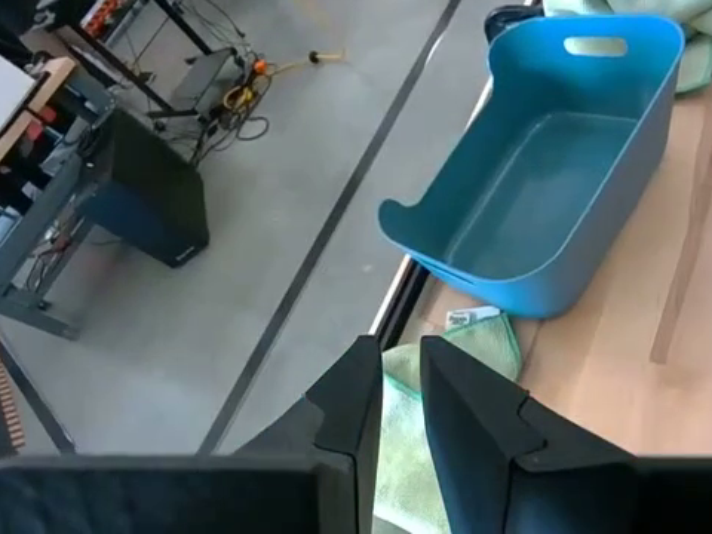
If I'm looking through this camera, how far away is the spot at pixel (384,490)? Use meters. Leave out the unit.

0.40

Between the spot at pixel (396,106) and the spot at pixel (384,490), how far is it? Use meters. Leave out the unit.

2.00

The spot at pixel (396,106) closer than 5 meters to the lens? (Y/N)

Y

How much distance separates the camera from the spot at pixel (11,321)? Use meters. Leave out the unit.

3.30

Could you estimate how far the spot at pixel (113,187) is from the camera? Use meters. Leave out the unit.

2.04

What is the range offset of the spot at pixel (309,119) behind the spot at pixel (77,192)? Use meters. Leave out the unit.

0.37

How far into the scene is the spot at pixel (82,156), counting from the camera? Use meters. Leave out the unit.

2.25

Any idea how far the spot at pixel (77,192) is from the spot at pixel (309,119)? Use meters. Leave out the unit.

1.15

